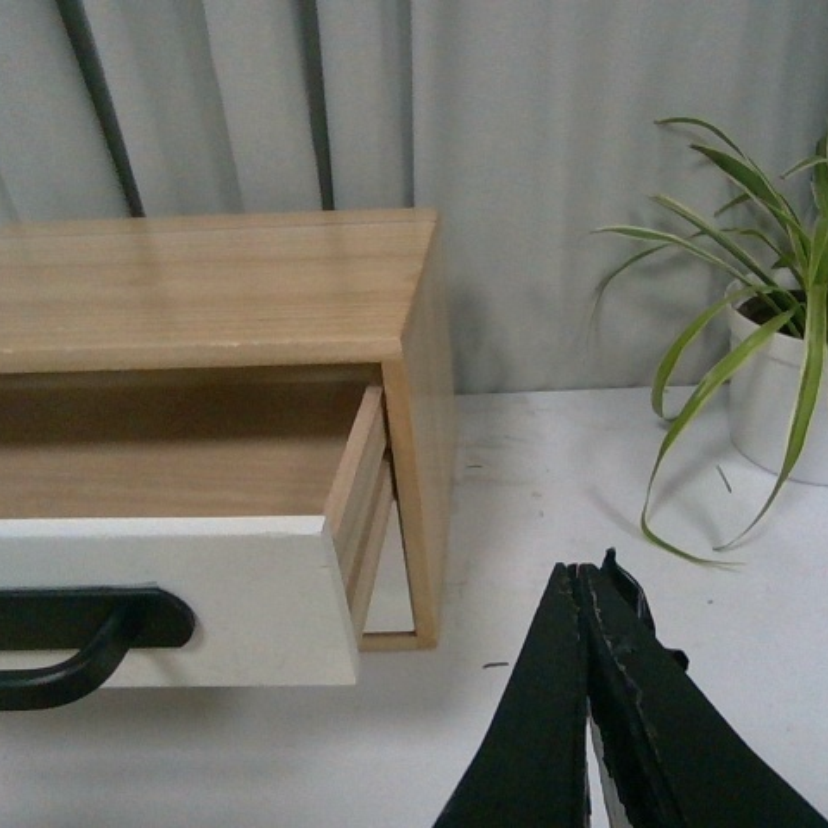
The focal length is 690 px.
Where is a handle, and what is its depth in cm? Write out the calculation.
Pixel: (125, 616)
Edge pixels: (65, 590), (68, 702)
Size in the image = sqrt((68 - 65)**2 + (702 - 590)**2) = 112 px
True size ~ 3.7 cm
Depth = focal length * true size / size in the image = 690 * 3.7 / 112 = 22.8 cm
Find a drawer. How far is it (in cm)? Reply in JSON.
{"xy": [233, 490], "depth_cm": 35.3}
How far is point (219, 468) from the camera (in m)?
0.370
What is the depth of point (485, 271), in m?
0.633
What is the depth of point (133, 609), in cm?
23.3
